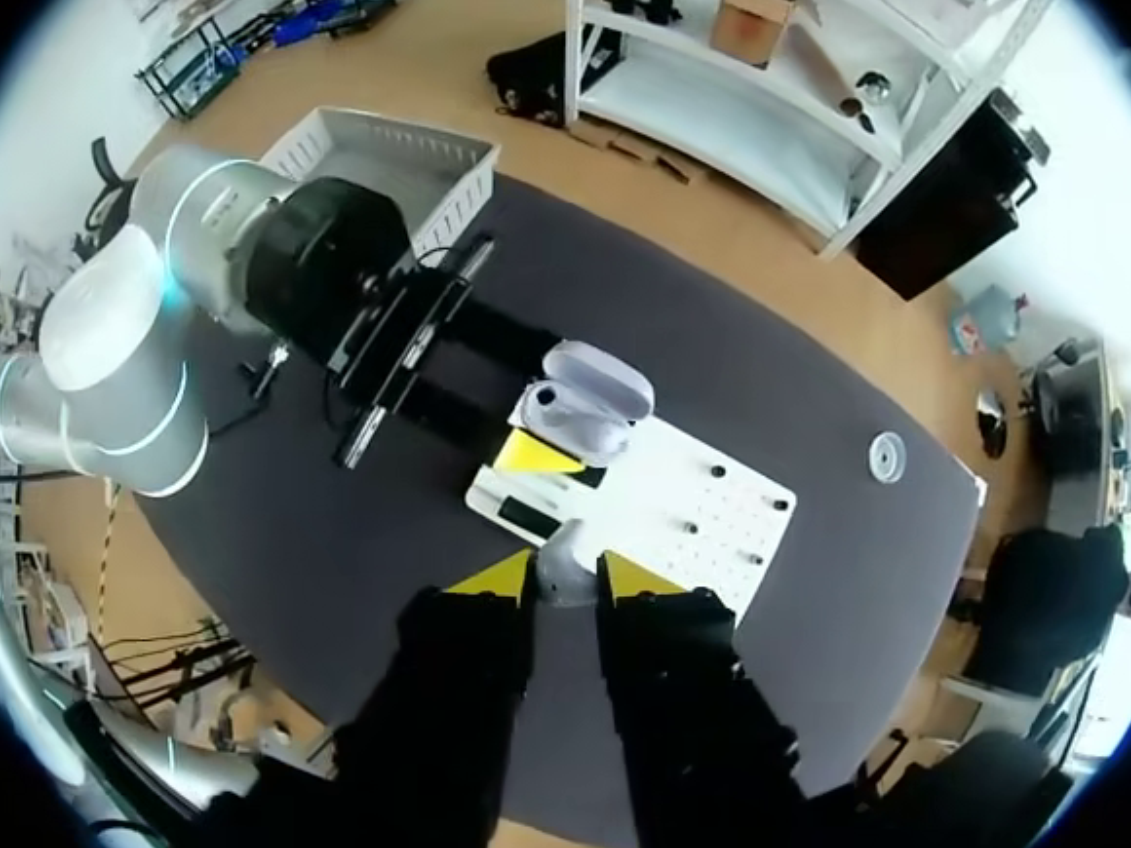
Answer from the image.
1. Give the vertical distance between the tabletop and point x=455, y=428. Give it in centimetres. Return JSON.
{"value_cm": 21.0}
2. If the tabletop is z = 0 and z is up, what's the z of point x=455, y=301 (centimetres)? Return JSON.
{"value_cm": 21.3}
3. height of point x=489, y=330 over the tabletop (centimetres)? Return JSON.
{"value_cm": 20.5}
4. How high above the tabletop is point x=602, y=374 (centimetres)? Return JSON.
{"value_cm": 22.4}
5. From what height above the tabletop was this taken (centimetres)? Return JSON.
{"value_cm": 38.1}
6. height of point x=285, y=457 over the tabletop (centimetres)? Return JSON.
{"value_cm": 0.0}
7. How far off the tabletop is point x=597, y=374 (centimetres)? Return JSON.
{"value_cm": 22.4}
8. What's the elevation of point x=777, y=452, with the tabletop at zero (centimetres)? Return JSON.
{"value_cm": 0.0}
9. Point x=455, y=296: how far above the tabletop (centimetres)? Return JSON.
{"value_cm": 21.3}
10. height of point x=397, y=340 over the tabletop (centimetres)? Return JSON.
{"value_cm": 21.7}
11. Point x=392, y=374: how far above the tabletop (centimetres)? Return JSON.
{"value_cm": 21.7}
